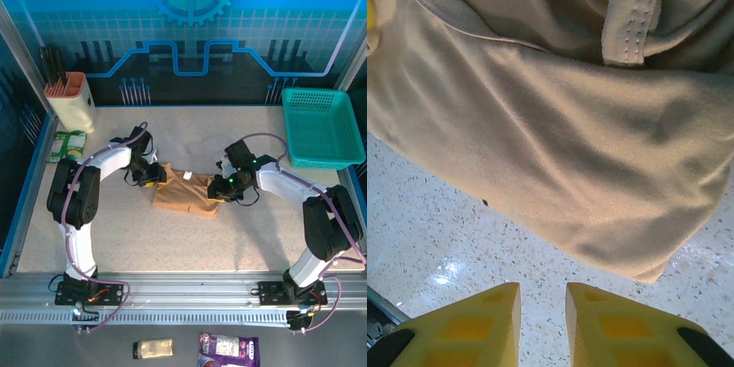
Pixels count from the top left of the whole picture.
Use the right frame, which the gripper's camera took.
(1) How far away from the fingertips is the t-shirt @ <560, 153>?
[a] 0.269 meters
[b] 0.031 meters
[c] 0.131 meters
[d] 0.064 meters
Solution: d
